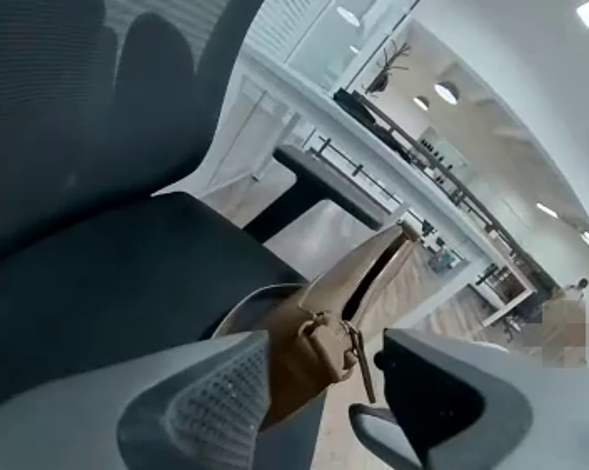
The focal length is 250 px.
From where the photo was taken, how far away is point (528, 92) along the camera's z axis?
208.3cm

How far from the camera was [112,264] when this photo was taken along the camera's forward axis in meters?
0.332

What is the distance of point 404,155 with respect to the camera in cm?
88.4

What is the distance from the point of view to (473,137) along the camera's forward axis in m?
3.329

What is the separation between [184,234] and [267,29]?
2.250 feet

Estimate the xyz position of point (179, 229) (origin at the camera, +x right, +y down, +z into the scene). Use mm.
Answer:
(-207, -8, 443)

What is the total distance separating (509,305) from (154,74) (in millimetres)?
4635

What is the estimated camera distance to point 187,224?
1.509ft

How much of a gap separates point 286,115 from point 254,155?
0.319 m

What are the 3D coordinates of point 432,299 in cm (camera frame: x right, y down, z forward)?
(44.6, 22.0, 74.6)

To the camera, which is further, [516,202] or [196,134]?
[516,202]

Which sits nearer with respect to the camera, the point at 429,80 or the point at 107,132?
the point at 107,132

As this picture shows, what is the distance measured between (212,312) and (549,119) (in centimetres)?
416.2

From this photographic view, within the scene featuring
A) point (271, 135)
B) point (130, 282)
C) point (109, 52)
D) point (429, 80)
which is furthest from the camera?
point (429, 80)

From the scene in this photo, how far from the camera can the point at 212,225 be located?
488 mm

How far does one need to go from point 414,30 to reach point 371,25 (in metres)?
1.821

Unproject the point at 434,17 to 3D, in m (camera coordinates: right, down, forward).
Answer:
(1.620, -2.592, 2.078)

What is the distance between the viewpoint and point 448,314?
2.157 meters

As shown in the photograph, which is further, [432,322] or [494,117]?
[494,117]

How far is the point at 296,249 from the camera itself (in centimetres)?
147.9

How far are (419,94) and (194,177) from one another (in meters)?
3.851

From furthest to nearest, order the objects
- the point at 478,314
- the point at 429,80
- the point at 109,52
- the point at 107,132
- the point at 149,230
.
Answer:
the point at 429,80
the point at 478,314
the point at 149,230
the point at 107,132
the point at 109,52

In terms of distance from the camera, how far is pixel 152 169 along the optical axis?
0.391 meters
